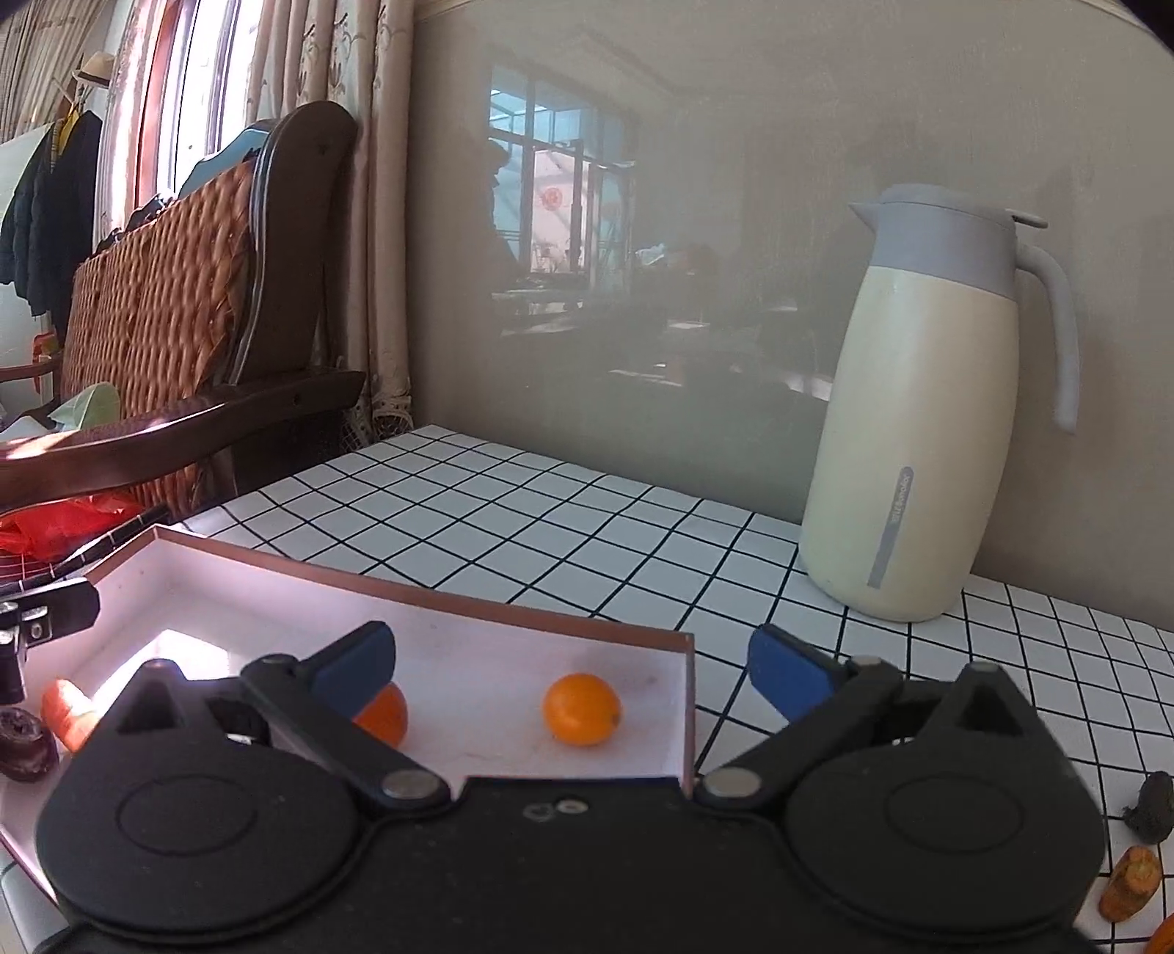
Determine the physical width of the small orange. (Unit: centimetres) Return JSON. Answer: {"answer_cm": 3.4}
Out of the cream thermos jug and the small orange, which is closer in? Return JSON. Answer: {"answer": "small orange"}
